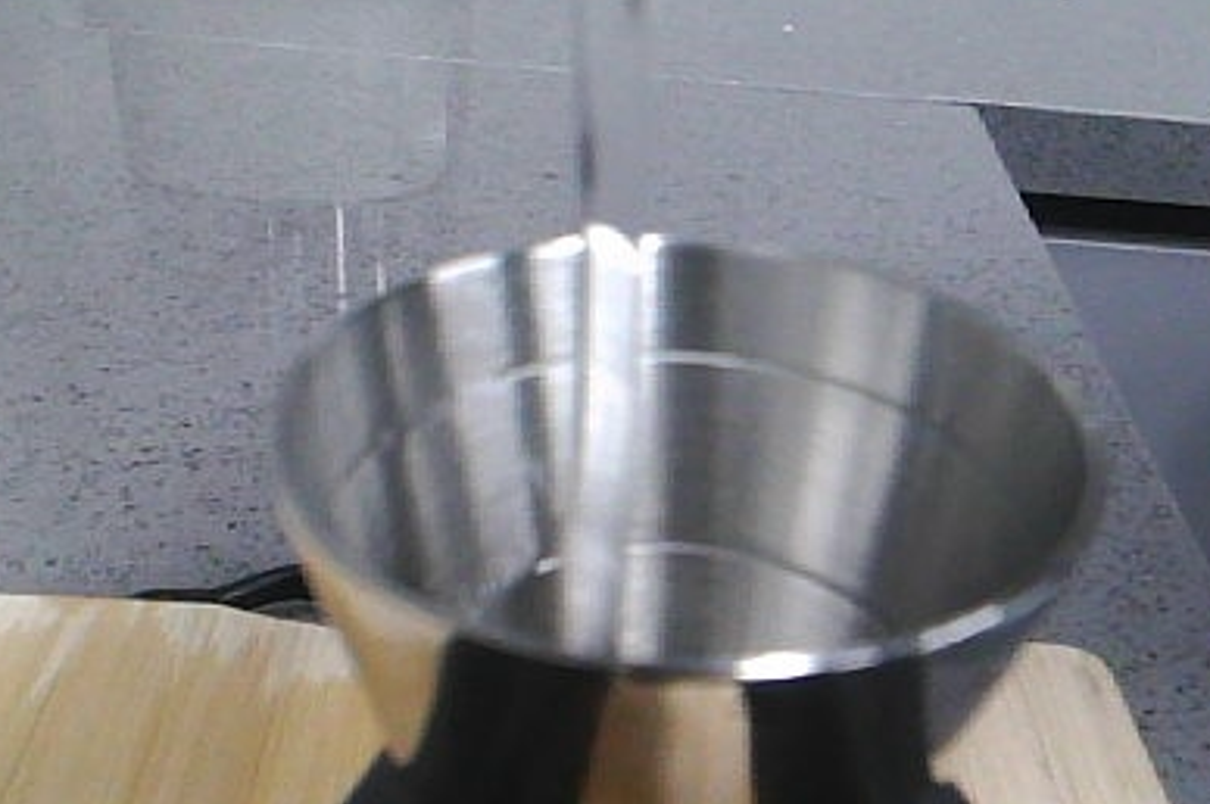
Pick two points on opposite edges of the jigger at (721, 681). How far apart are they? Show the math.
Actual size: about 4.0 cm
Edge pixels: (414, 797), (1077, 548)
Apparent size = sqrt((1077 - 414)^2 + (797 - 548)^2) = 708 px
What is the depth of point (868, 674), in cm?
7.1
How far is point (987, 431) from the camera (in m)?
0.099
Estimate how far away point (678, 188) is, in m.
0.559
